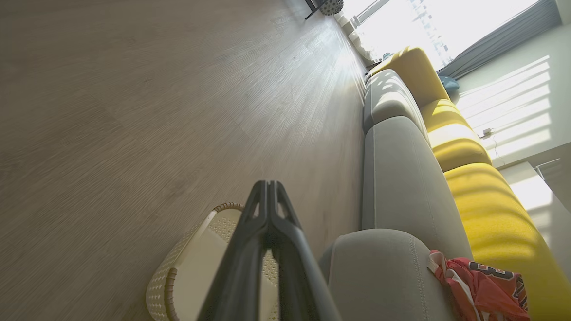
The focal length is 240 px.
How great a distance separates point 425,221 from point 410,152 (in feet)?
1.618

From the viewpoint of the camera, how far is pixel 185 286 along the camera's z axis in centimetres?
41.2

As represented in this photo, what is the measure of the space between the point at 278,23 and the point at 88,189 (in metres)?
1.540

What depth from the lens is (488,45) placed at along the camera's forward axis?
3289 mm

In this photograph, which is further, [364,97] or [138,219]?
[364,97]

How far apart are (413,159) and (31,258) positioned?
4.600ft

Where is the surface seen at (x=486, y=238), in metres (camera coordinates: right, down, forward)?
(1.069, 0.417, 1.276)

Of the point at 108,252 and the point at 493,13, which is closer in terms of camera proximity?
the point at 108,252

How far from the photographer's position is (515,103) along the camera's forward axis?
2.458m

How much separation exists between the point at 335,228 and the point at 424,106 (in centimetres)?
242.9

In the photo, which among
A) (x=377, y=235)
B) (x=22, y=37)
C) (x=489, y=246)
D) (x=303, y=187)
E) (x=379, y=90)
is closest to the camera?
(x=22, y=37)

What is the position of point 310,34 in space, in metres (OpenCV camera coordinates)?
(0.217, -1.101, 2.065)

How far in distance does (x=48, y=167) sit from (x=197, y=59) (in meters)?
0.561

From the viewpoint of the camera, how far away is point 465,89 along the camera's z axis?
3.209 metres

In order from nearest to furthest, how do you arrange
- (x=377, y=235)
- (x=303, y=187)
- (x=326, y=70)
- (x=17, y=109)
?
(x=17, y=109) < (x=377, y=235) < (x=303, y=187) < (x=326, y=70)

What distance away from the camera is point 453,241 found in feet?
2.958

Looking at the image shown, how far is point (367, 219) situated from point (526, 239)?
830mm

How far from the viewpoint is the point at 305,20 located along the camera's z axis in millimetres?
2118

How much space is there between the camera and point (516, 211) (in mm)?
1331

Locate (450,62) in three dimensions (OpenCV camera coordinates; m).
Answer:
(2.418, -1.442, 3.517)

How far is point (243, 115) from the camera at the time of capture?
850 millimetres

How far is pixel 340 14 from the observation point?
347.3 centimetres

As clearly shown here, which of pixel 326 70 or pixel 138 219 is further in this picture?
pixel 326 70
